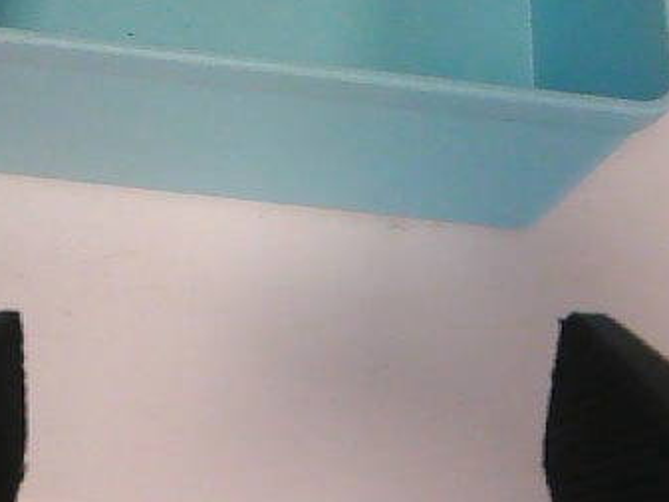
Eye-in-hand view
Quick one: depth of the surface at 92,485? about 310 mm
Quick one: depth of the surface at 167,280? about 337 mm
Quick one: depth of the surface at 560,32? about 356 mm
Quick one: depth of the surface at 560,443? about 118 mm
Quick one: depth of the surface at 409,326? about 341 mm
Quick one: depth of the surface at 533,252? about 358 mm
